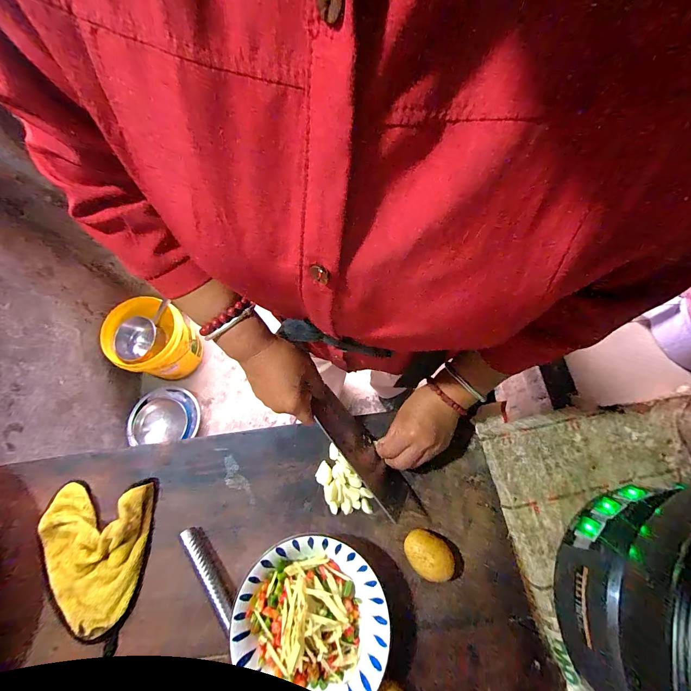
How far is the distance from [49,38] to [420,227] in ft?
0.61

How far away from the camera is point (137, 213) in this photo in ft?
0.90

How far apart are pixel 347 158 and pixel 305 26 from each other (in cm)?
4.3

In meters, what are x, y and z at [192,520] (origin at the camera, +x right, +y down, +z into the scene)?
(-0.214, 0.244, 0.443)

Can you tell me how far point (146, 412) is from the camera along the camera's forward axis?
3.839 ft

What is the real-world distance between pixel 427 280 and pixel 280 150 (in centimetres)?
9.5

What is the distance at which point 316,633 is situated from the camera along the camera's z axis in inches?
13.95

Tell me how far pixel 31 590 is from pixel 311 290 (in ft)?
1.95

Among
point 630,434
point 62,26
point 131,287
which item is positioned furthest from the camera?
point 131,287

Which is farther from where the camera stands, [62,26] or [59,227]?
[59,227]

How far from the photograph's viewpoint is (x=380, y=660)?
0.35 metres

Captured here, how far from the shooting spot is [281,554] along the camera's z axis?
0.39 meters

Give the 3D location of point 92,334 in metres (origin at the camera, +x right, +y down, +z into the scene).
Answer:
(-0.856, -0.038, 1.074)

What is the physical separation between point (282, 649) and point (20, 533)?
0.39m

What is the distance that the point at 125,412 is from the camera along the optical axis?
3.770 feet

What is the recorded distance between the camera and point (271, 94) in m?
0.13

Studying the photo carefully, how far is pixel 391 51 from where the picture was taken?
10.8 cm

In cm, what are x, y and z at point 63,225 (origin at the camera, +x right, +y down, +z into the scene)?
(-90.6, -38.5, 101.8)

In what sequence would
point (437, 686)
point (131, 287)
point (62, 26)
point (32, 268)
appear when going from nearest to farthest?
point (62, 26) < point (437, 686) < point (32, 268) < point (131, 287)

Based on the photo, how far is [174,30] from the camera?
4.74 inches

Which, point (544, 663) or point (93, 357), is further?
point (93, 357)

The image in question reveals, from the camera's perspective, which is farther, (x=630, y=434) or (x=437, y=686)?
(x=630, y=434)

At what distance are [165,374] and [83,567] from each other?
0.87 m
